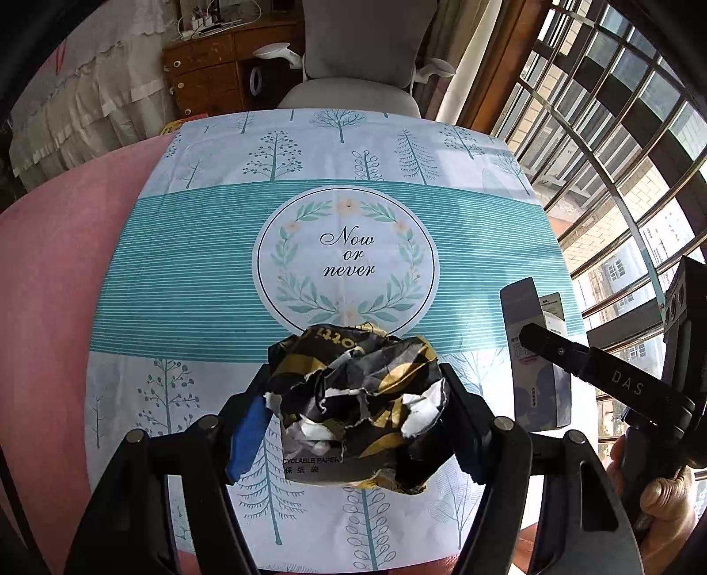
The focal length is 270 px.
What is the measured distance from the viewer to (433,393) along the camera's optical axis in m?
0.089

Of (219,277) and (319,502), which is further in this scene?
(219,277)

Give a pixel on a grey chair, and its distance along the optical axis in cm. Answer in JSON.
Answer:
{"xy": [354, 67], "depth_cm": 75.3}

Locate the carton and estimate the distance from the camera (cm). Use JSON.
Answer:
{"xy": [537, 363], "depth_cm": 16.3}

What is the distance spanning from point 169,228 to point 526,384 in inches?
16.52

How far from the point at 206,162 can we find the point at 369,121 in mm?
281

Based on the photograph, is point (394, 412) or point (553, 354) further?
point (553, 354)

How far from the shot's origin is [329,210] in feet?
1.033

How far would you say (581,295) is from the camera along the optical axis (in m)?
1.414

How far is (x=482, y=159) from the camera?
401 millimetres

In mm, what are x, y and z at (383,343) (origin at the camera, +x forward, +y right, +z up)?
(102, 12, -16)

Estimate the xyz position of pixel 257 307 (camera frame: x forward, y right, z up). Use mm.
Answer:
(261, -96, -8)

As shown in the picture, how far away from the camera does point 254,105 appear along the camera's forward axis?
3.457ft

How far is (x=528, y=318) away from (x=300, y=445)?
191 millimetres

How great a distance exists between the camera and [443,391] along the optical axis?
0.091 m

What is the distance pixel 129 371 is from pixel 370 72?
1.139m

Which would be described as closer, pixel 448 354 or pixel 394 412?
pixel 394 412

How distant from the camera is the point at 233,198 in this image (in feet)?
1.018

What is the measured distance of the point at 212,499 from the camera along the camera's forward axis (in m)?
0.045
